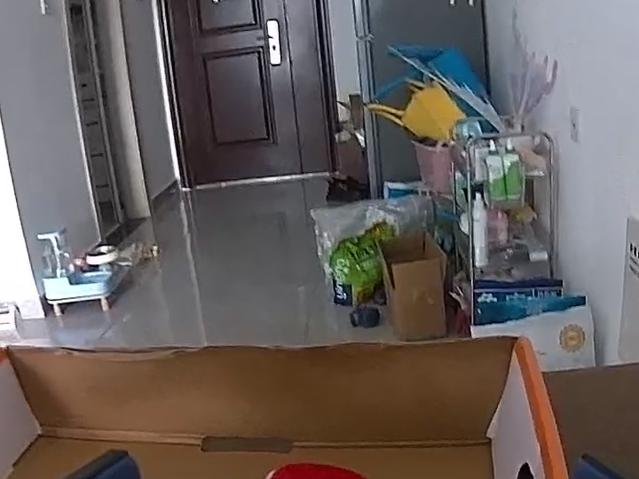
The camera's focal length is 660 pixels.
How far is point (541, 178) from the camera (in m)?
1.797
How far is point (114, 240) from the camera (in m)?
3.536
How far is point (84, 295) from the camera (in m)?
2.701
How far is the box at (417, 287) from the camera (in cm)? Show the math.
Actual size ≈ 18.7 cm
Edge pixels: (386, 291), (443, 284)
Size in the image = sqrt((443 - 386)^2 + (291 - 284)^2) = 57 px
Distance = focal length * actual size / size in the image = 660 * 18.7 / 57 = 216.5 cm
